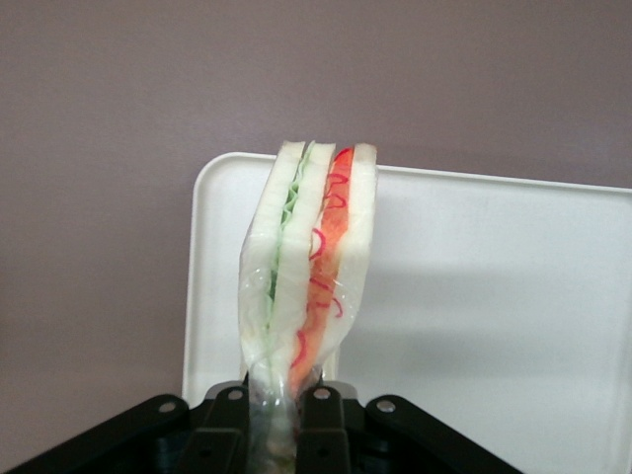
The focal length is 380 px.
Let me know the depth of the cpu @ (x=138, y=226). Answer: I don't see the cpu anywhere in the frame.
